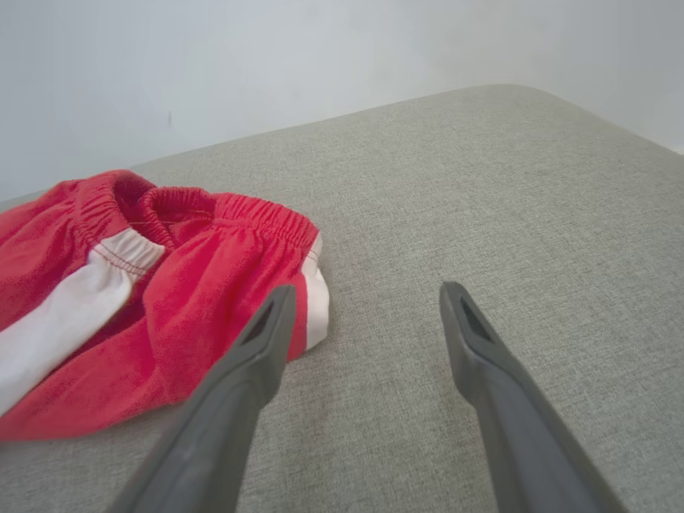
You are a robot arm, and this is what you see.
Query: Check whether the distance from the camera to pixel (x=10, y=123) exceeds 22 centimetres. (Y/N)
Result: Y
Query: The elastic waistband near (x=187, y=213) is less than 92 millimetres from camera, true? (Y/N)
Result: N
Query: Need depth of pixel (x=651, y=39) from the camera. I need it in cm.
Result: 50.3 centimetres
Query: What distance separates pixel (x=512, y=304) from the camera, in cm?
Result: 15.2 centimetres
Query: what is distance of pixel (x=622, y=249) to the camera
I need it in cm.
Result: 16.4 centimetres
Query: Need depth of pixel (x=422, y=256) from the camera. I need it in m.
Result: 0.184 metres
